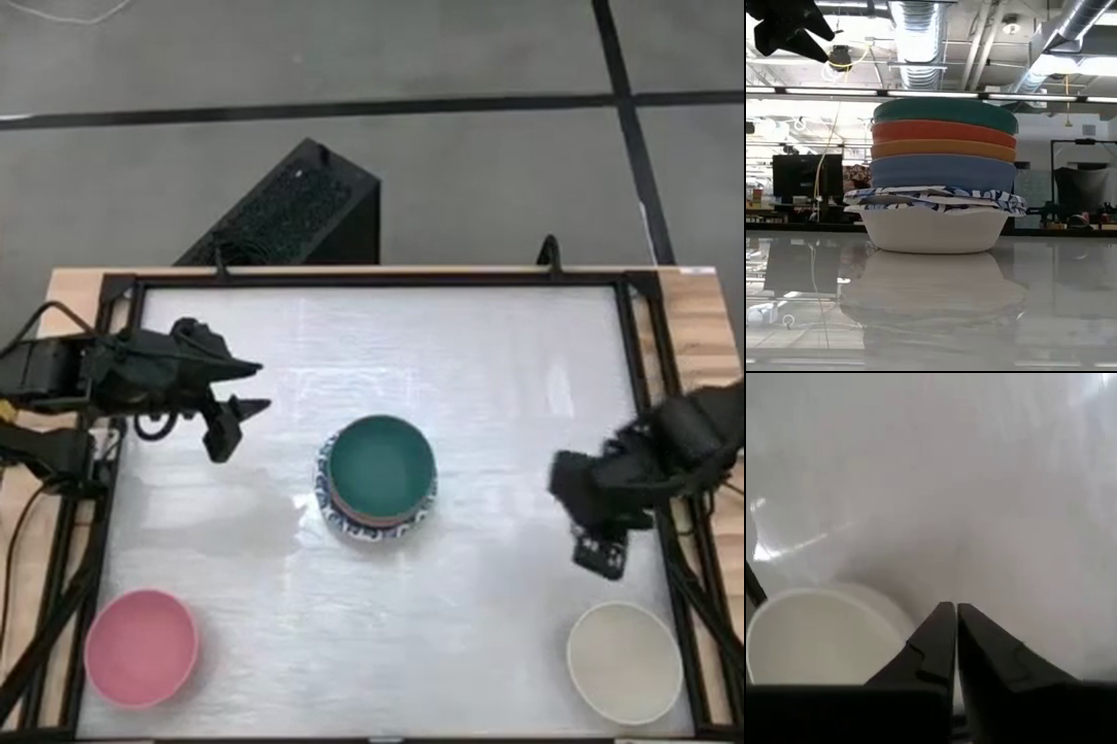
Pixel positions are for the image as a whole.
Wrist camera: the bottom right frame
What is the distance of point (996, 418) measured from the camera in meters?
0.216

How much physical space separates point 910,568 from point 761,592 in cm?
15.4

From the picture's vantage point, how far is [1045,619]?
23.7 cm

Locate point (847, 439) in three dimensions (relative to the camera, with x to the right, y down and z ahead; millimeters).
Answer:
(-63, -89, 247)

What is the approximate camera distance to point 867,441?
24.3 centimetres

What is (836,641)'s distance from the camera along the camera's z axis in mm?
296

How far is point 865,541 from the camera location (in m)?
0.262

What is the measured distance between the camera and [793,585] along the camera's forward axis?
0.293 m

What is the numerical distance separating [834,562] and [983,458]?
0.145 m

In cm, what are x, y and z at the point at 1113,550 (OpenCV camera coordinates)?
(11.7, -0.5, 21.6)

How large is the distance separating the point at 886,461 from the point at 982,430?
0.071m

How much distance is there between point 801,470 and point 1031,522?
0.182 meters

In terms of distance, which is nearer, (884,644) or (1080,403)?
(1080,403)

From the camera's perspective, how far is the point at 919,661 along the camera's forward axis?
6.4 cm

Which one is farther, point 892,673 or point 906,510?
point 906,510

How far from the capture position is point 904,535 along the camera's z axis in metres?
0.252

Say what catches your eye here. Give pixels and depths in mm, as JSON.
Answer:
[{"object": "cream bowl", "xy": [820, 635], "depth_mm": 299}]
